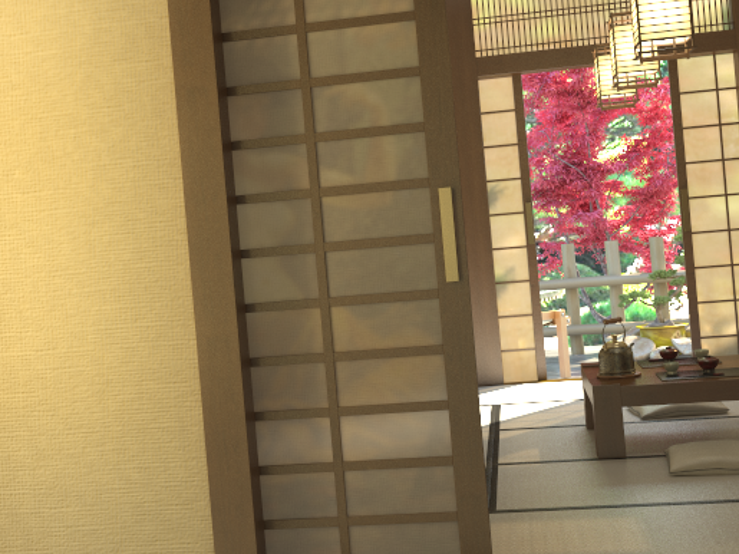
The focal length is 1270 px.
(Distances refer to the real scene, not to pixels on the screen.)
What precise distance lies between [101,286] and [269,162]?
2.25 feet

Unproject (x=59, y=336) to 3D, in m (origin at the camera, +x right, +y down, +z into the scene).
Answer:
(-1.02, 0.20, 4.15)

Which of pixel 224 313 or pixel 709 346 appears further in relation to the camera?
pixel 709 346

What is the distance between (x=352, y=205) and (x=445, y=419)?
755 mm

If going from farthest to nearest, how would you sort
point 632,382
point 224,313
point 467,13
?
point 467,13 > point 632,382 > point 224,313

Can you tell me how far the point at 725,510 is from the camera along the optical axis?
16.3 ft

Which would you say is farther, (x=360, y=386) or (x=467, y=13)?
(x=467, y=13)

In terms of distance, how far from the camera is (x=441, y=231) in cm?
412

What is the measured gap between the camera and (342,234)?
4165mm

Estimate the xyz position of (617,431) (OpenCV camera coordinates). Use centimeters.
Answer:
(117, 73, 615)

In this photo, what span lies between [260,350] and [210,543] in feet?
2.11

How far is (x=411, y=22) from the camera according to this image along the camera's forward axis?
4111 mm

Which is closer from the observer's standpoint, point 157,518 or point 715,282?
point 157,518

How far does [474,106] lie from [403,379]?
5.30 m

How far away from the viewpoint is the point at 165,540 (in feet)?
13.6

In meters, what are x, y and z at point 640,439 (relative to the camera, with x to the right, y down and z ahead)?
(1.37, 0.82, 6.60)

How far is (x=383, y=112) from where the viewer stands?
4.13 m

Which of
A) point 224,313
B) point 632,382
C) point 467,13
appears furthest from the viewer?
point 467,13

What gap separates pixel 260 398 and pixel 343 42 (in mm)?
1203

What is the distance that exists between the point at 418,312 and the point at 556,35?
5508mm

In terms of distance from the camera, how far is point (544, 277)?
50.9 ft

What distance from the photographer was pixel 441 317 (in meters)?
4.13

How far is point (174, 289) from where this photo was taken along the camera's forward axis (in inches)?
161
